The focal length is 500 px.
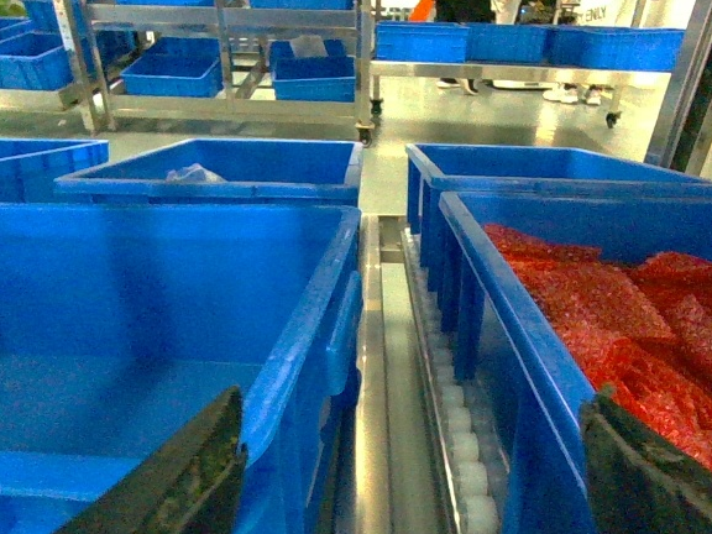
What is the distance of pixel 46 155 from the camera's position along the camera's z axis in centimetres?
83.9

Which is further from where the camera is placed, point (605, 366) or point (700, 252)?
point (700, 252)

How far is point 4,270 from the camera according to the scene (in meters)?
0.474

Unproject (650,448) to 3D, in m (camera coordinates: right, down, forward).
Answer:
(0.047, 0.029, 0.076)

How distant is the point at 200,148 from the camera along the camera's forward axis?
1024 millimetres

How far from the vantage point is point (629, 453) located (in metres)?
0.079

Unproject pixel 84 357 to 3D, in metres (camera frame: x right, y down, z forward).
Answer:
(-0.274, 0.092, 0.499)

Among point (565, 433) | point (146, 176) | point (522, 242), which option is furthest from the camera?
point (146, 176)

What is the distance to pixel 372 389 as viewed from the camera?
1.702 feet

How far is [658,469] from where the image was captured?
73 mm

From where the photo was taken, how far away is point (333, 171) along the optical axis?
103.2 cm

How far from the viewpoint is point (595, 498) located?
3.46 inches

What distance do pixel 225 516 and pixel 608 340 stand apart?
1.100 feet

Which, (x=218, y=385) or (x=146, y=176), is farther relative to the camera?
(x=146, y=176)

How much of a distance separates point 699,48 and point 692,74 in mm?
35

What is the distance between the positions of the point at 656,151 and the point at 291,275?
0.700 metres

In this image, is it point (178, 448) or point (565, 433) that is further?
point (565, 433)

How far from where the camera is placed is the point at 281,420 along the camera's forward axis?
18.3cm

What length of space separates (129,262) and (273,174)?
0.610 m

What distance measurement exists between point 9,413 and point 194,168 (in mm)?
479

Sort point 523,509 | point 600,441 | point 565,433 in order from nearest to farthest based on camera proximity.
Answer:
point 600,441
point 565,433
point 523,509

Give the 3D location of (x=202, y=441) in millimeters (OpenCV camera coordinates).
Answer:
(-25, 28, 79)

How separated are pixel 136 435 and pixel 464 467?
0.266 m
